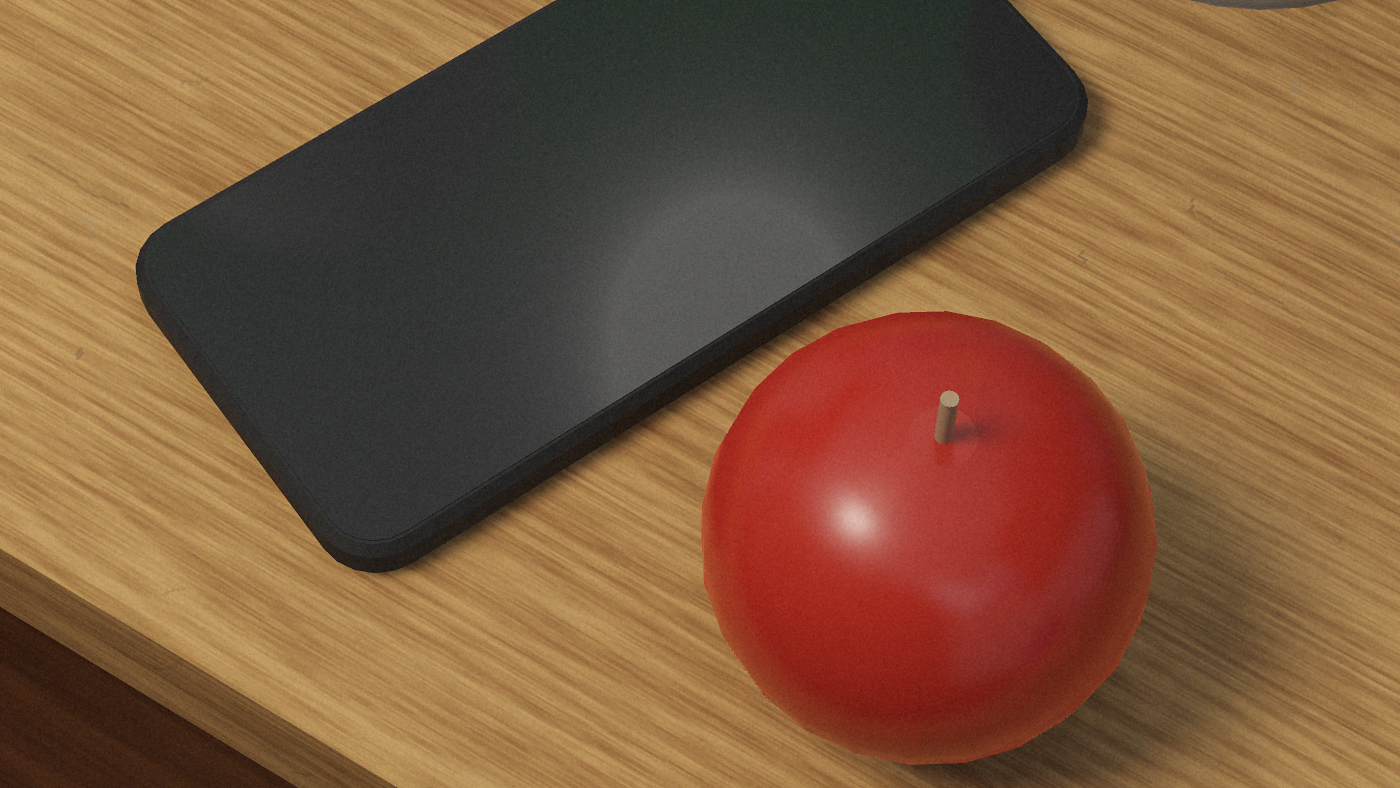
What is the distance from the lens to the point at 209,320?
516 mm

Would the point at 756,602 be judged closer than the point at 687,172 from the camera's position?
Yes

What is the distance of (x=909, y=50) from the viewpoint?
543mm

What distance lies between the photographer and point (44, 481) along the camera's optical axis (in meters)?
0.51

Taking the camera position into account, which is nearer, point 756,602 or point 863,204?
point 756,602

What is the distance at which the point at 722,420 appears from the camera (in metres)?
0.52

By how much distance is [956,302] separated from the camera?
52.9 centimetres

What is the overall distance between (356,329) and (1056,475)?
0.12 m

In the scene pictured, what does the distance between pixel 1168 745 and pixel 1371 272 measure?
0.09 metres

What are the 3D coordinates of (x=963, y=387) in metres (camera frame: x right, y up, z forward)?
(0.035, 0.001, 0.455)

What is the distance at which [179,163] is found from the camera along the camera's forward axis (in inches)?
21.26

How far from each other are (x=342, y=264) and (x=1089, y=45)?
12.9 cm

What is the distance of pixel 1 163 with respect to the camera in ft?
1.77

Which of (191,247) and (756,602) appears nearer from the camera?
(756,602)

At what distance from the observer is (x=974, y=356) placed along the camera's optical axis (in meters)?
0.46

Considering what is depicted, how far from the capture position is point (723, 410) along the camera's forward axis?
0.52 meters

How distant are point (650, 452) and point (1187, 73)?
112 millimetres

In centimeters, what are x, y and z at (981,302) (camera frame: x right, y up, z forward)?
(4.4, 1.4, 53.0)

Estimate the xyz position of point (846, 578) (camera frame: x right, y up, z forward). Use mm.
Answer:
(19, -24, 448)

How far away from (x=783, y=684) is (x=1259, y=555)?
0.288 ft

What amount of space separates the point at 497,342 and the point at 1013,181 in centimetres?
8.7
